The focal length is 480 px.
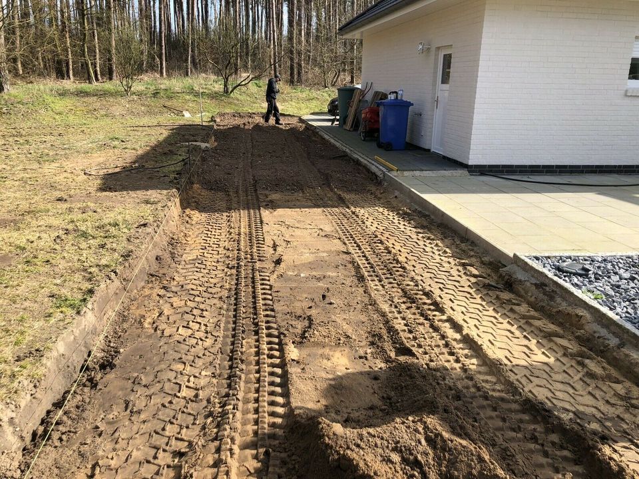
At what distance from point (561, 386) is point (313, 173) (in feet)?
25.8

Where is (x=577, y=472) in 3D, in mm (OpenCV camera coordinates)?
(1418, 1279, 2650)

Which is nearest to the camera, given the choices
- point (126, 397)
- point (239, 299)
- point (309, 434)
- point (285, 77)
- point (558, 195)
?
point (309, 434)

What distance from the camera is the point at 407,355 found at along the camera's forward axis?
3.79 metres

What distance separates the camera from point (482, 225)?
21.3 feet

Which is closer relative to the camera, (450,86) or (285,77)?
(450,86)

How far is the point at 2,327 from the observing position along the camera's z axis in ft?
12.1

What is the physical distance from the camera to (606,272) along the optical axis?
16.0 feet

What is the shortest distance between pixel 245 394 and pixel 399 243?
3526mm

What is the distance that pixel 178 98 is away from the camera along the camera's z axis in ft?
81.0

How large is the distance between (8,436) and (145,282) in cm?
253

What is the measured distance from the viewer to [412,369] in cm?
357

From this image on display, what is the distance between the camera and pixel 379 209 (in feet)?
26.2

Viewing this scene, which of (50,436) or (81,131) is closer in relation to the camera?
(50,436)

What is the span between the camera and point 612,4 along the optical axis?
9078 mm

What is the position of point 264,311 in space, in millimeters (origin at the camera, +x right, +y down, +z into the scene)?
(-511, 666, 4488)

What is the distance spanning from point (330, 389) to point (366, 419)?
0.43 metres

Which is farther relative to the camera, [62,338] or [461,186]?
[461,186]

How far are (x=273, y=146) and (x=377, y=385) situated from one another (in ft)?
38.4

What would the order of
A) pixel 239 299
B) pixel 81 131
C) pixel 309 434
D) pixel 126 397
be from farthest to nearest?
pixel 81 131
pixel 239 299
pixel 126 397
pixel 309 434

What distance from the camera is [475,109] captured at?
932 cm

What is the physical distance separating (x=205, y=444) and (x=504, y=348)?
2.45 m

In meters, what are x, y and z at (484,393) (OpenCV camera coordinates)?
(1.14, 1.06, 3.32)
